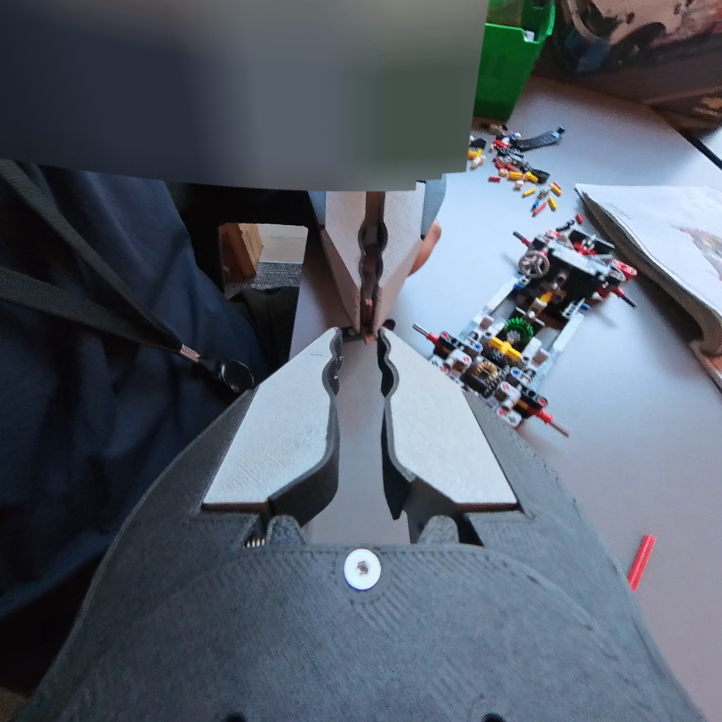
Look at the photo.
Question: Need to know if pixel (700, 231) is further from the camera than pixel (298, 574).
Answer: yes

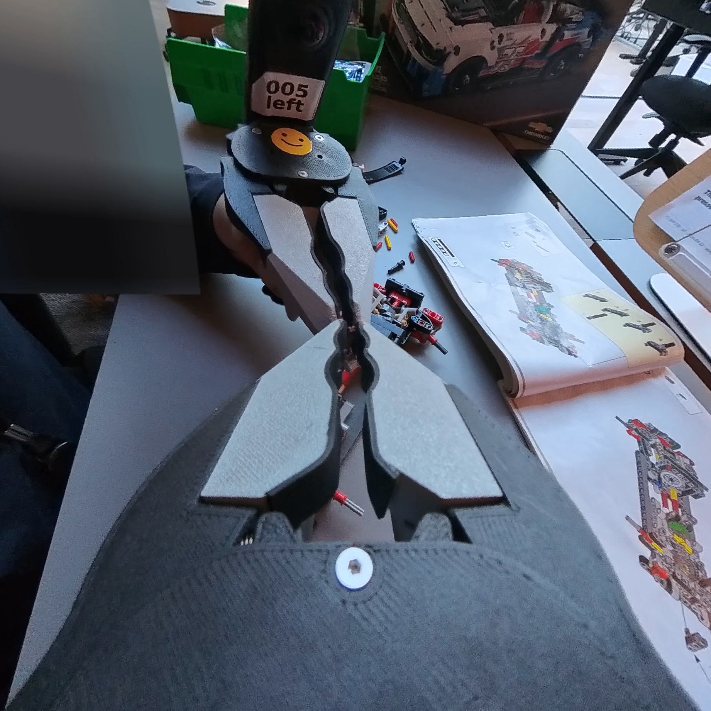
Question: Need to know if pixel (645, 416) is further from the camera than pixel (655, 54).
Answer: no

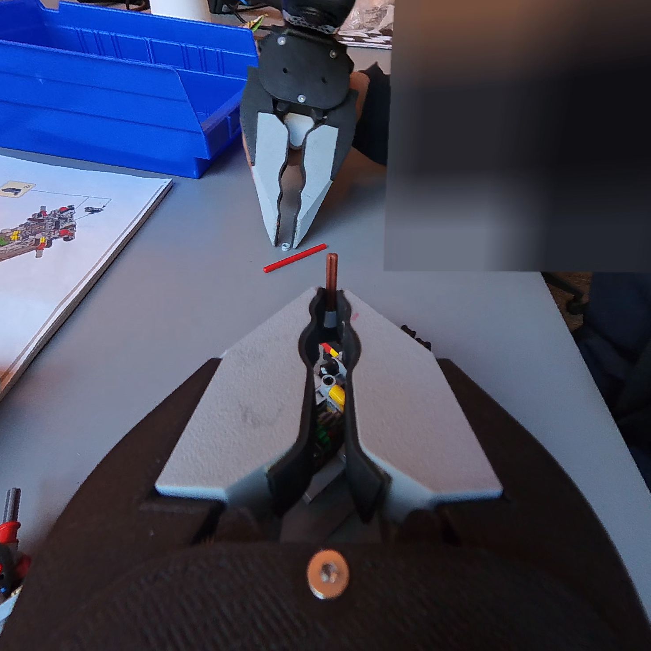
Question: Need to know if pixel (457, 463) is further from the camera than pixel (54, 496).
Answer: no

